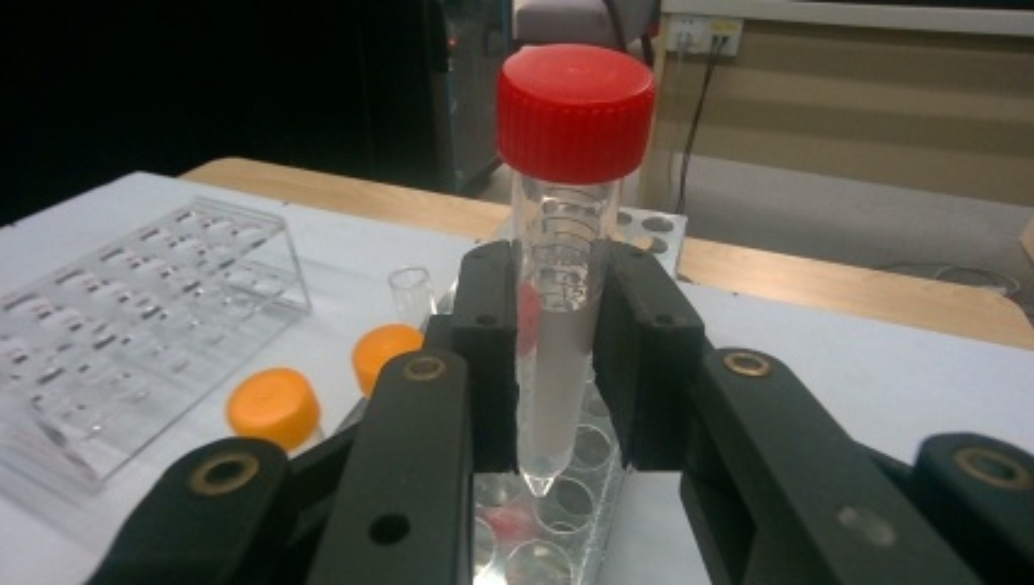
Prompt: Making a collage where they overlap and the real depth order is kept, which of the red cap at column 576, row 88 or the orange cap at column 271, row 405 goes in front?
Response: the red cap

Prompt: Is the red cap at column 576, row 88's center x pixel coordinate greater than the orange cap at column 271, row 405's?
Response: yes

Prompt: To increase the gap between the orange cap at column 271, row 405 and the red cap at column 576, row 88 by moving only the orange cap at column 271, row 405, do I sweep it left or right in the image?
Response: left

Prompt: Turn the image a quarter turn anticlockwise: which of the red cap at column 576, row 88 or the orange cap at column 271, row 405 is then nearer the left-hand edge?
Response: the red cap

